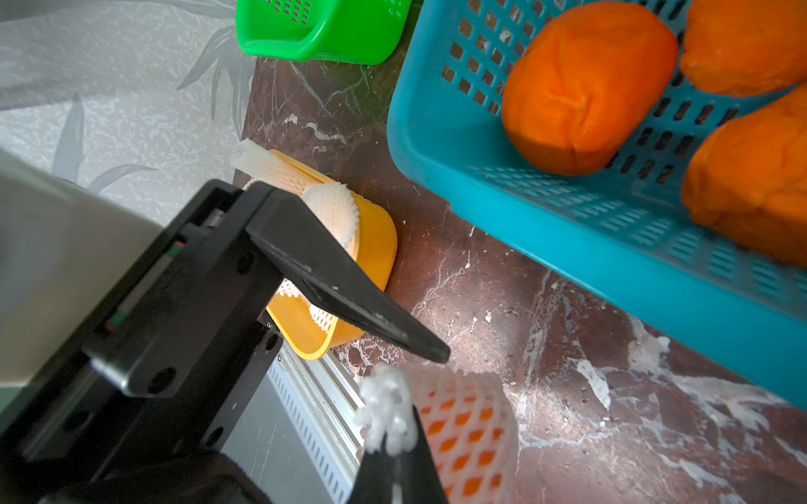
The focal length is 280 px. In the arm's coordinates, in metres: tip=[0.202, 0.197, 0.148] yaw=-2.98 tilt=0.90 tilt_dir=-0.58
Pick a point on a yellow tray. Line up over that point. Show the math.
Yellow tray: pixel (309, 340)
Spot straight below the gripper: (533, 347)
Offset right in the image ≈ -0.202 m
Offset up in the image ≈ -0.016 m (measured parallel to the ground, though from here the point appears above the landing spot)
Image right, in the arm's axes = (cos(yaw), sin(yaw)) = (cos(-2.98), sin(-2.98)) = (-0.987, -0.161)
Image up, in the arm's axes = (-sin(yaw), cos(yaw)) = (0.161, -0.987)
Move = offset right * image right + offset up * image up = -0.202 * (-0.987, -0.161) + (-0.016) * (0.161, -0.987) = (0.197, 0.048) m
New position = tip + move = (0.202, 0.197) + (0.197, 0.048) = (0.399, 0.245) m
Distance to move = sqrt(0.197^2 + 0.048^2) = 0.203 m
Lined up before the move (within 0.02 m)? 0.203 >= 0.02, so no
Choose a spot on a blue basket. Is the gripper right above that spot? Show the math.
Blue basket: pixel (463, 44)
Spot straight below the gripper: (533, 347)
Offset right in the image ≈ -0.002 m
Offset up in the image ≈ 0.159 m
Image right, in the arm's axes = (cos(yaw), sin(yaw)) = (cos(-2.98), sin(-2.98)) = (-0.987, -0.161)
Image up, in the arm's axes = (-sin(yaw), cos(yaw)) = (0.161, -0.987)
Move = offset right * image right + offset up * image up = -0.002 * (-0.987, -0.161) + 0.159 * (0.161, -0.987) = (0.028, -0.157) m
New position = tip + move = (0.202, 0.197) + (0.028, -0.157) = (0.230, 0.040) m
Distance to move = sqrt(0.028^2 + (-0.157)^2) = 0.159 m
Lined up (within 0.02 m)? 0.159 >= 0.02, so no
